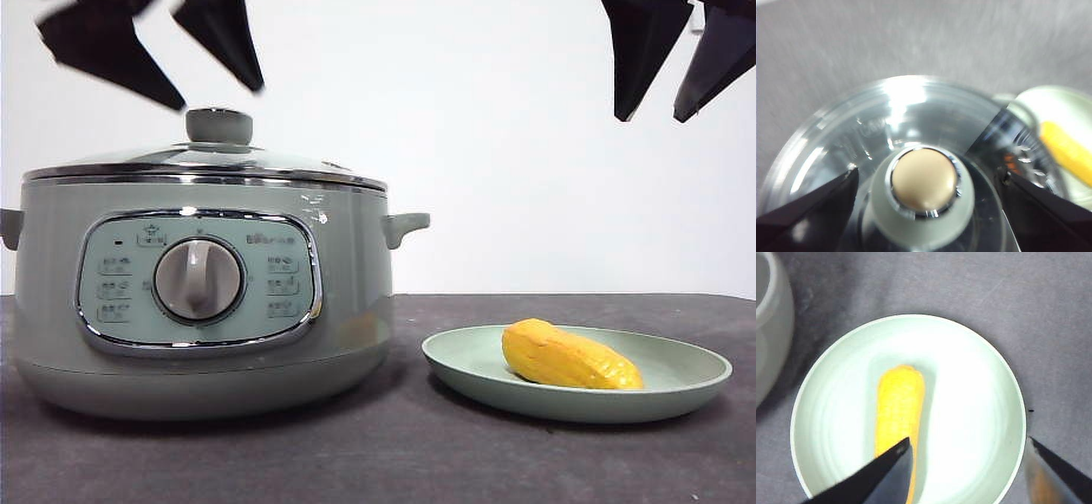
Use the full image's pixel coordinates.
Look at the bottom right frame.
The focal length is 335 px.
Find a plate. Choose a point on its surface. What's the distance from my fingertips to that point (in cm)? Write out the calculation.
Where the fingertips would meet: pixel (969, 445), depth ≈ 13.4 cm
Plate: pixel (979, 389), depth ≈ 32.5 cm
Ahead = object depth - fingertip depth = 32.5 - 13.4 = 19.1 cm
Right of the fingertips ≈ 1.0 cm
Down from the fingertips ≈ -1.8 cm
Straight-line distance = √(ahead² + right² + down²) = √(19.1² + 1.0² + (-1.8)²) = 19.2 cm
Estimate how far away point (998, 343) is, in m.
0.345
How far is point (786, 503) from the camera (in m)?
0.298
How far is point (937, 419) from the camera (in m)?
0.318
